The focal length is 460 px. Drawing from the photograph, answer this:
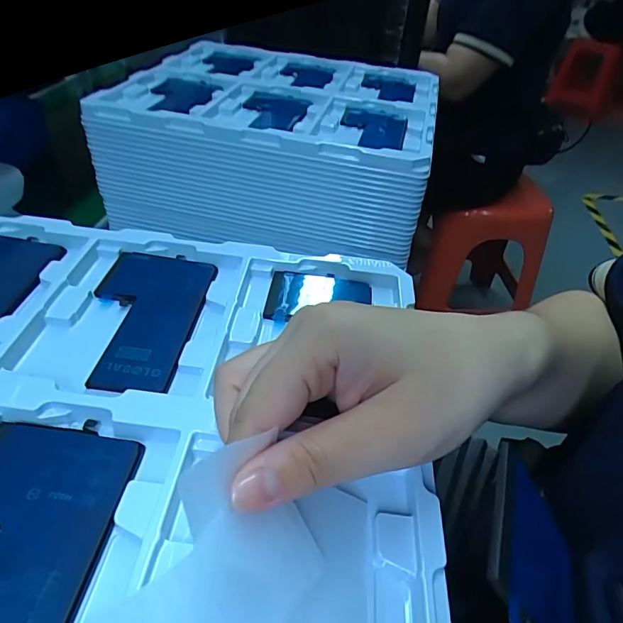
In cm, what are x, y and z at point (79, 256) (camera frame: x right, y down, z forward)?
(-15.2, -3.6, 30.0)

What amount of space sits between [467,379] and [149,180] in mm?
402

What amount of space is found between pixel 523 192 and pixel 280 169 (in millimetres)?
969

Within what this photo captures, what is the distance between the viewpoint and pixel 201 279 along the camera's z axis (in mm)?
288

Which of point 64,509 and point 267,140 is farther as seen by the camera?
point 267,140

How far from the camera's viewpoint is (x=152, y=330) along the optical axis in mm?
259

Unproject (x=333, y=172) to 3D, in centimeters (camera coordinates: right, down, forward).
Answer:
(1.9, -12.4, 40.6)

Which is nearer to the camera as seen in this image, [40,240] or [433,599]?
[433,599]

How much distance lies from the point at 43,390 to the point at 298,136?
291 mm

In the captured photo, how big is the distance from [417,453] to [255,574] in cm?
6.7

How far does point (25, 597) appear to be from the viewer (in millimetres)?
157

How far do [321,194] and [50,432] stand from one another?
303 millimetres

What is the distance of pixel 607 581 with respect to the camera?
185mm

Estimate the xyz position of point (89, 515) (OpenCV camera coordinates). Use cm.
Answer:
(-8.7, 8.0, 17.9)

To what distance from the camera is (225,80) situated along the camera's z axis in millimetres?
517

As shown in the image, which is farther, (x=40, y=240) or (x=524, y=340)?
(x=40, y=240)

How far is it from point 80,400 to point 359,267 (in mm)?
183

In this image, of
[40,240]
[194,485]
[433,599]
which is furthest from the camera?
[40,240]

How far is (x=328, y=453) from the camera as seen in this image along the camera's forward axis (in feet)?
0.49

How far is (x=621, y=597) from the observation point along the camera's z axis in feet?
0.59

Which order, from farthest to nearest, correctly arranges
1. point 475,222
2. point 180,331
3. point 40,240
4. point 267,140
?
point 475,222
point 267,140
point 40,240
point 180,331

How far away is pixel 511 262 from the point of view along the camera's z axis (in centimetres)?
142.5

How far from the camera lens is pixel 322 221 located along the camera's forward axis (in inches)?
17.42
